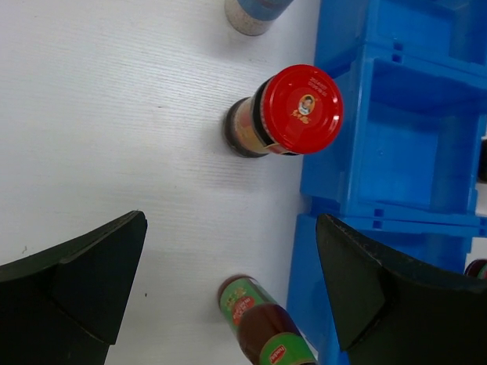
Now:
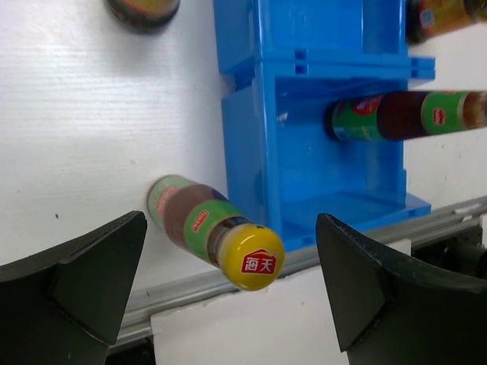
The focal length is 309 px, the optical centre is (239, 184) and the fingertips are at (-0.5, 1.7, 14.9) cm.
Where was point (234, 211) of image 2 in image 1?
[307, 354]
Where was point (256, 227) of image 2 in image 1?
out of view
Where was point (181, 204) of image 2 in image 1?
[259, 325]
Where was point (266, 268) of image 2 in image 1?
out of view
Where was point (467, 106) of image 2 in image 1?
out of view
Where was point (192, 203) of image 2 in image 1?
[269, 329]
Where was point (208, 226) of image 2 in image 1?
out of view
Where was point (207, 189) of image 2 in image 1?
[282, 316]
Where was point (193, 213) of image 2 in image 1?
[271, 343]
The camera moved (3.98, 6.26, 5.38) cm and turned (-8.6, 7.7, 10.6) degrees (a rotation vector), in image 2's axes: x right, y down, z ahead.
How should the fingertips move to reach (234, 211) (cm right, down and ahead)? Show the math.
In image 1: (307, 354)
Lens distortion: small
With the camera's turn undone = (307, 354) rotated by (8.6, -7.7, -10.6) degrees = (285, 285)
Shift in y = 285 - 211 = 74 px
Pixels from centre = 285 - 184 = 101 px
Depth = (focal length * move down - pixels from centre * move ahead) / shift = (309 * 6.26 - 101 * 5.38) / 74 = (1934.34 - 543.38) / 74 = 1390.96 / 74 = 18.8 cm
Right of the camera = (x - centre x) * depth / focal length = (234 - 239) * 18.8 / 309 = -0.3 cm
Down from the camera = (y - centre y) * depth / focal length = (211 - 184) * 18.8 / 309 = 1.6 cm
From the fingertips = (right, down, depth) - fingertips = (-0.3, 1.6, 18.8) - (-0.5, 1.7, 14.9) = (0.2, -0.1, 3.9) cm
Would closing now pinch that exact spot? no
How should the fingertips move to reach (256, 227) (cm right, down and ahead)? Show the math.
In image 1: out of view, so can't triangulate
Estimated depth ≈ 15.3 cm
Right of the camera = (x - centre x) * depth / focal length = (256 - 239) * 15.3 / 309 = 0.8 cm
Down from the camera = (y - centre y) * depth / focal length = (227 - 184) * 15.3 / 309 = 2.1 cm
From the fingertips = (right, down, depth) - fingertips = (0.8, 2.1, 15.3) - (-0.5, 1.7, 14.9) = (1.3, 0.4, 0.4) cm
Would closing now pinch that exact spot? yes
